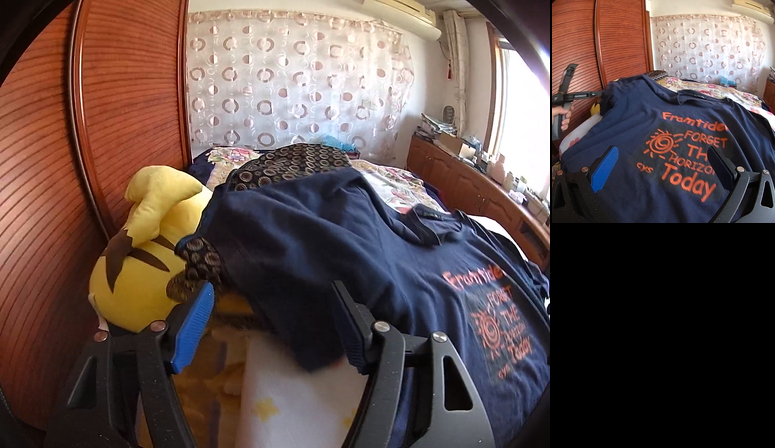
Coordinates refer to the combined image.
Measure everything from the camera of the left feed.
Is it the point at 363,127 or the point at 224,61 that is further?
the point at 363,127

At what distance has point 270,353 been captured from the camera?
0.506 ft

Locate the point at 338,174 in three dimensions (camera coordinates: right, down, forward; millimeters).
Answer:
(77, -64, 225)

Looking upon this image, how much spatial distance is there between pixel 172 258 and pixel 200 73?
1.896 m

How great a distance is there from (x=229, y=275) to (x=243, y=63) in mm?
1957

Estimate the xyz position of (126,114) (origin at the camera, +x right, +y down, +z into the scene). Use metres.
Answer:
(-0.475, -0.391, 0.504)

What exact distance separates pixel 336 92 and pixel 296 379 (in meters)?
2.053

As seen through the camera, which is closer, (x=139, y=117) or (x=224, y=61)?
(x=139, y=117)

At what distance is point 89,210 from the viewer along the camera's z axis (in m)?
0.440

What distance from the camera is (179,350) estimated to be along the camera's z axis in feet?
0.209

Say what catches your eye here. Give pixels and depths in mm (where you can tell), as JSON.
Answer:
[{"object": "dark circle-patterned cloth", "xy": [292, 166], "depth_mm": 297}, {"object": "cluttered wooden cabinet", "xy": [464, 186]}, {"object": "yellow plush toy", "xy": [144, 269], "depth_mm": 294}, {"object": "floral bed cover", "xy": [395, 186], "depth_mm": 1054}, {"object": "navy T-shirt", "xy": [344, 241], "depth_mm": 149}, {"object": "slatted wooden wardrobe", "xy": [103, 138], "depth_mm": 431}]

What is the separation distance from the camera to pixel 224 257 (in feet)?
0.555

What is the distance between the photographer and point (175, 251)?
0.586 feet

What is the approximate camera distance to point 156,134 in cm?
73.2

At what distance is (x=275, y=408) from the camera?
0.116 metres

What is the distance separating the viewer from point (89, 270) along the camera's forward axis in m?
0.441

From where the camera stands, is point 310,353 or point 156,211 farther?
point 156,211

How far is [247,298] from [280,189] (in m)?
0.111
